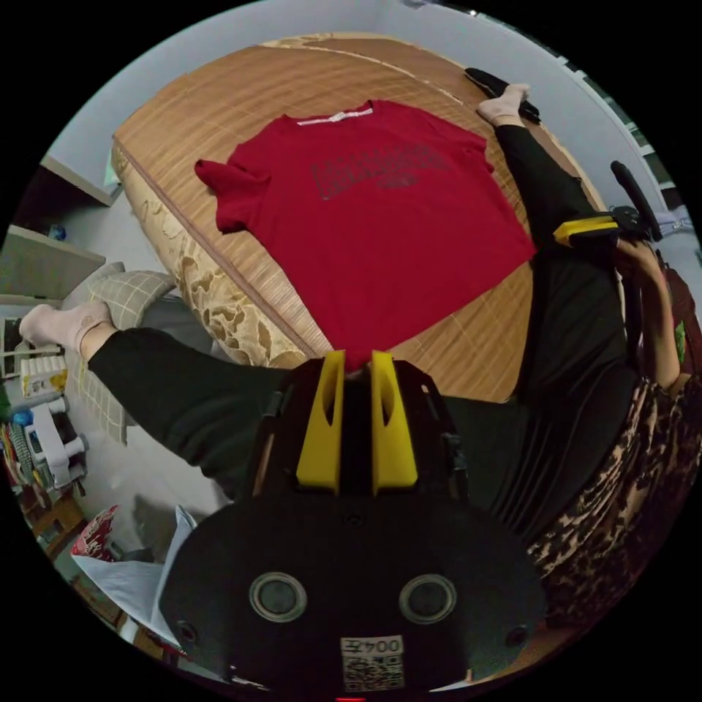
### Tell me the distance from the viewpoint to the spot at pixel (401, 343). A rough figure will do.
From the viewpoint of this photo, the spot at pixel (401, 343) is 11 inches away.

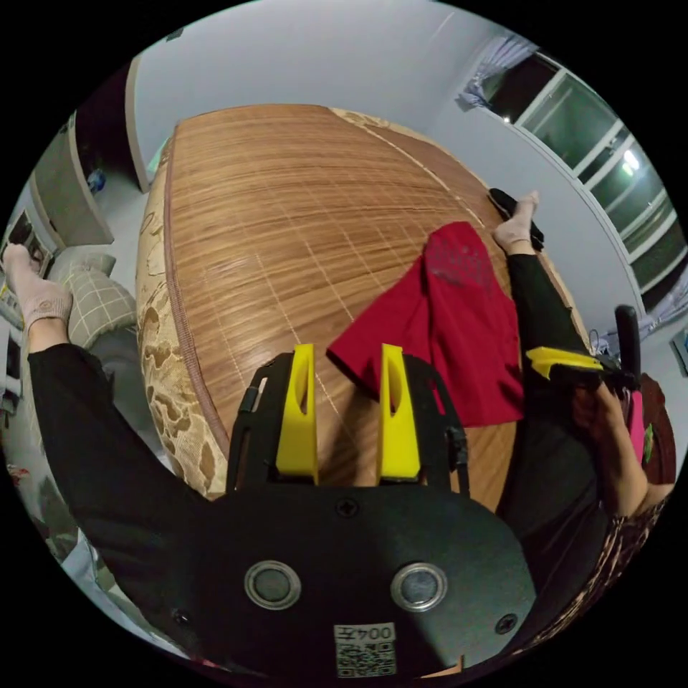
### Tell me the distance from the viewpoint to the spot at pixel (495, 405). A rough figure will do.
From the viewpoint of this photo, the spot at pixel (495, 405) is 11 inches away.

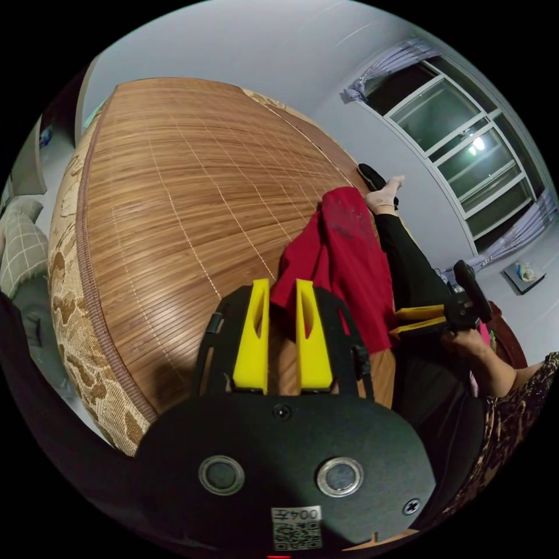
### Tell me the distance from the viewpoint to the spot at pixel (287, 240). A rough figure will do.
From the viewpoint of this photo, the spot at pixel (287, 240) is 10 inches away.

